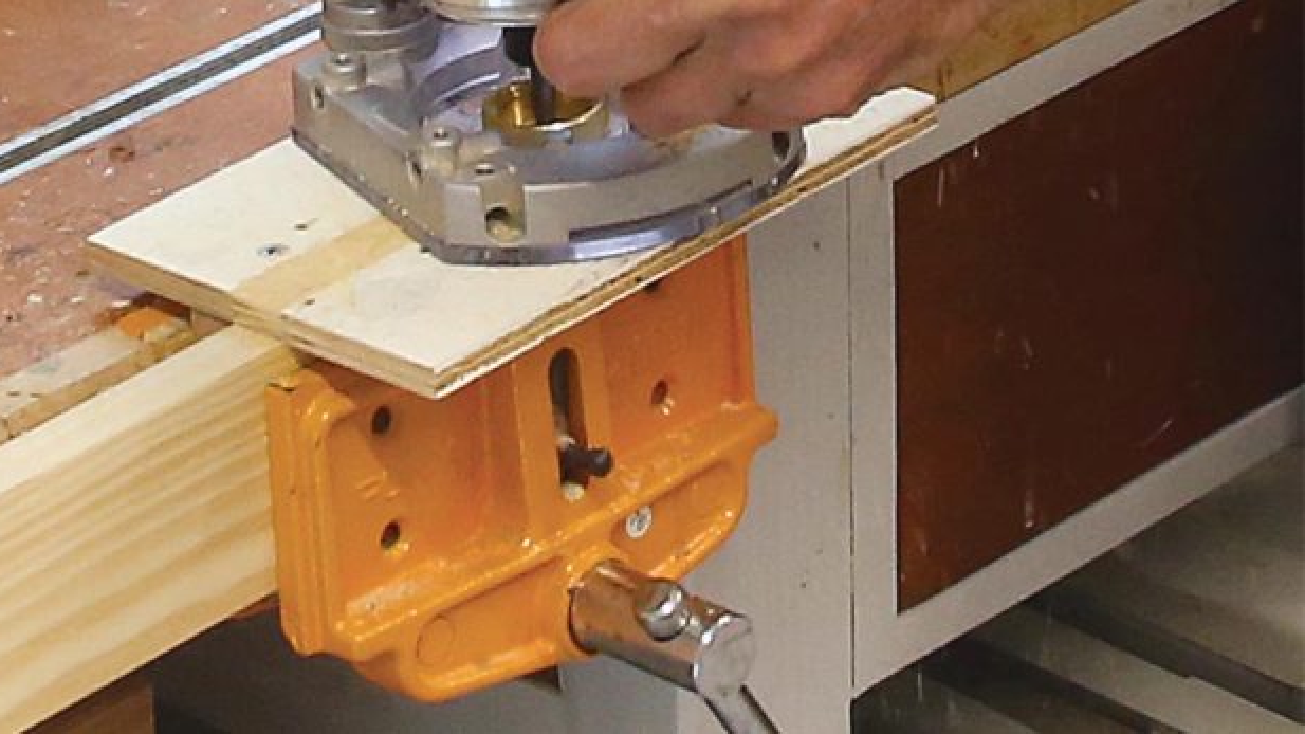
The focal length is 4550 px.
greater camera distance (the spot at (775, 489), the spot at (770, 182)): the spot at (775, 489)
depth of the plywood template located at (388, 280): 1.4m
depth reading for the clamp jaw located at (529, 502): 1.4m
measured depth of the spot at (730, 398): 1.5m
